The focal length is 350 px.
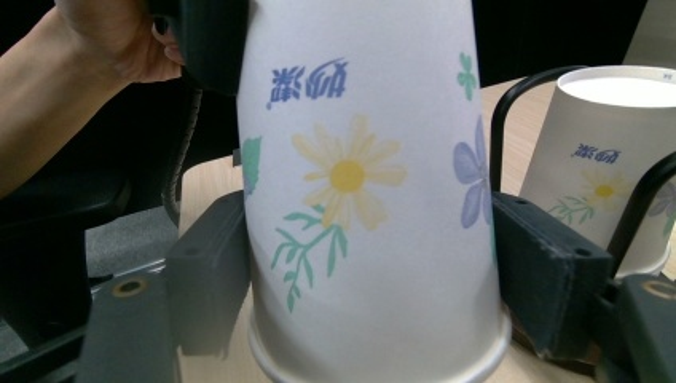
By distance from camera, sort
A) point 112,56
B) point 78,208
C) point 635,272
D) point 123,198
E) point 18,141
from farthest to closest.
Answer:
point 123,198, point 78,208, point 18,141, point 112,56, point 635,272

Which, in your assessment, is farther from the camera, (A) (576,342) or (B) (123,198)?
(B) (123,198)

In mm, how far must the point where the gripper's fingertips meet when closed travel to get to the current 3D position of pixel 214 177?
332

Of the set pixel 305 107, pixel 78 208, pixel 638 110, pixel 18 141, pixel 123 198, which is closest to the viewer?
pixel 305 107

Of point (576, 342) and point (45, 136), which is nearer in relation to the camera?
point (576, 342)

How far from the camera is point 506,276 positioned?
0.08 metres

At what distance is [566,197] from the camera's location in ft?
0.51

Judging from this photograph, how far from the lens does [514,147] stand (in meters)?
0.39

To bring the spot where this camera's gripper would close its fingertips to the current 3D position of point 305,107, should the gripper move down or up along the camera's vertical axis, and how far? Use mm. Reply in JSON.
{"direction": "up", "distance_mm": 21}

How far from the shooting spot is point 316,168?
0.199ft

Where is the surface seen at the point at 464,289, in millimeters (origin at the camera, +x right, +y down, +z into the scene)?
(25, 19, 67)

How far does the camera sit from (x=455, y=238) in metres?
0.07

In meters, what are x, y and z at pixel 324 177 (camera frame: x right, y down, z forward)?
(-0.002, -0.002, 0.061)

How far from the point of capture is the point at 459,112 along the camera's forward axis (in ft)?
0.21

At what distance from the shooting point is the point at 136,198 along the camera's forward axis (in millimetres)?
1325

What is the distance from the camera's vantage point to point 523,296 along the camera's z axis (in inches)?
2.85

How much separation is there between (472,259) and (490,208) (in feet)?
0.04

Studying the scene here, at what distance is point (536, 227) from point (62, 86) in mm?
253

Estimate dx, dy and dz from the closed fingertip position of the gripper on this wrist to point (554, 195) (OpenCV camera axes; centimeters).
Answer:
(9.3, -0.4, 4.9)

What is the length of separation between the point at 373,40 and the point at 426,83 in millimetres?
12

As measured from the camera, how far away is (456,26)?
7.1 centimetres

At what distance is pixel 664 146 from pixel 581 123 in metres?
0.03

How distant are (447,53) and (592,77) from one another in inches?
5.32

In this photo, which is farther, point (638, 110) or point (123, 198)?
point (123, 198)

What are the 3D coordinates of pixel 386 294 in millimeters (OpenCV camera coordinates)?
(9, 19, 62)

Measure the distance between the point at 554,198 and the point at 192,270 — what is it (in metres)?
0.16

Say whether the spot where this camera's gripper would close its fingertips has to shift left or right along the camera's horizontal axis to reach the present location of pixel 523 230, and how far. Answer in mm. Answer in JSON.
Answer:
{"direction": "right", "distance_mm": 30}
